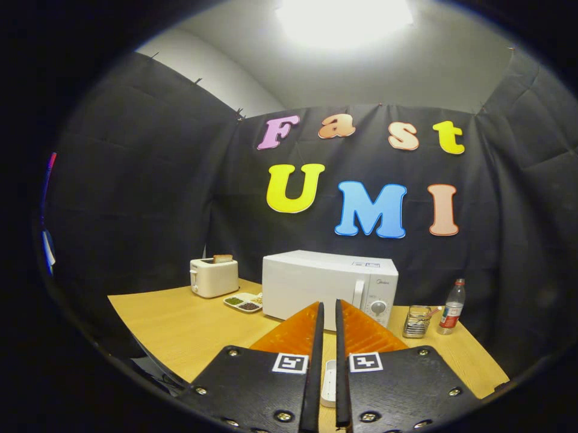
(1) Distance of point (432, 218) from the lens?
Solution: around 0.749 m
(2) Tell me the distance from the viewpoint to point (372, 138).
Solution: around 0.969 m
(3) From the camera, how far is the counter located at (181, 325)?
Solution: around 0.453 m
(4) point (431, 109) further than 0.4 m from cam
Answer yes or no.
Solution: yes
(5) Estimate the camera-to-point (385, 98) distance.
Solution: around 1.912 m
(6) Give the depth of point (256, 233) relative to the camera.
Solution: around 1.099 m
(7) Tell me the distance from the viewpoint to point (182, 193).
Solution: around 1.094 m
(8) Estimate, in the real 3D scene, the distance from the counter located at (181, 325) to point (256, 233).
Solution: around 0.718 m
